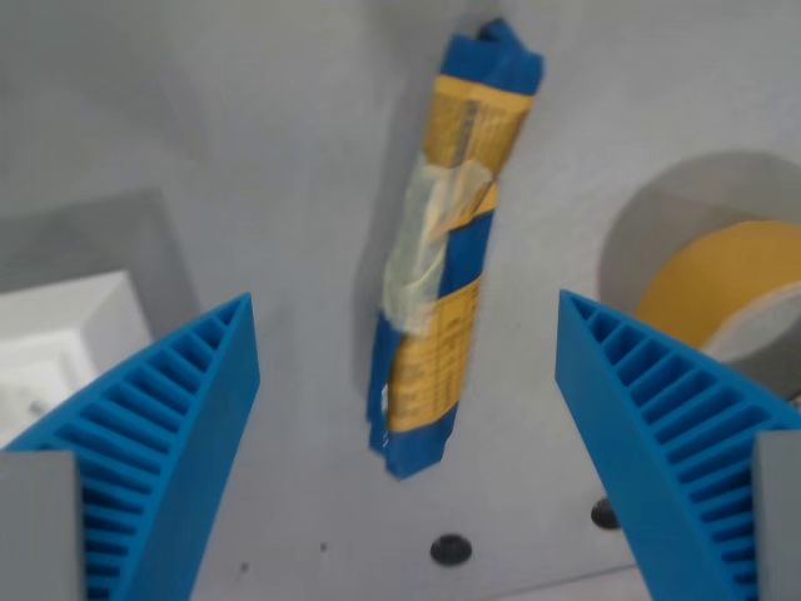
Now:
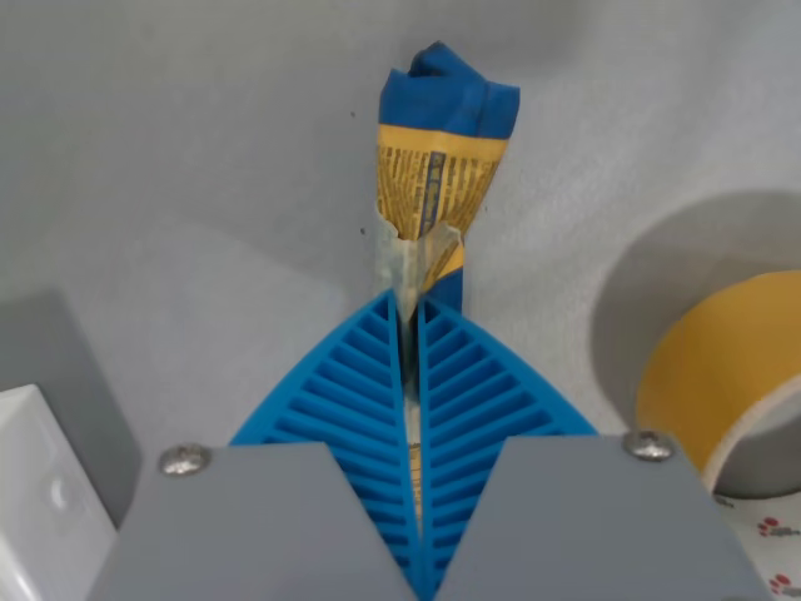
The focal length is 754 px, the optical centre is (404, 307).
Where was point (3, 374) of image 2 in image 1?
[100, 263]
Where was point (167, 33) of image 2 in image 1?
out of view
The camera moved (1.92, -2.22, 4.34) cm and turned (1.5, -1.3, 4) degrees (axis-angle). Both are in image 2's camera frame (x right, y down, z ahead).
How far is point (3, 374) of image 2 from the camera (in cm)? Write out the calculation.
Same point in image 1: (100, 263)
Lens distortion: small
With the camera's turn undone = (100, 263) rotated by (-1.5, 1.3, -4) degrees = (118, 304)
Shift in x = 118 - 3 = 115 px
Pixels from centre = 118 - 404 = -286 px
Depth = (focal length * move right - pixels from centre * move ahead) / shift = (754 * 1.92 - (-286) * 4.34) / 115 = (1447.68 - (-1241.24)) / 115 = 2688.92 / 115 = 23.4 cm
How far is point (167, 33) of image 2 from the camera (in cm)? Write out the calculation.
Same point in image 1: out of view, so can't triangulate
Depth: about 19.6 cm
